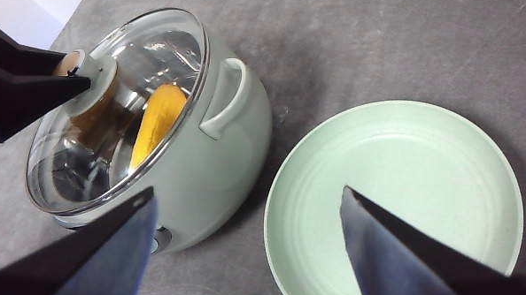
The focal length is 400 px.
Horizontal side of the fingertips where the lid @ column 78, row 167 appears: left
The horizontal direction the plate @ column 414, row 156 must move in the image to reach the lid is left.
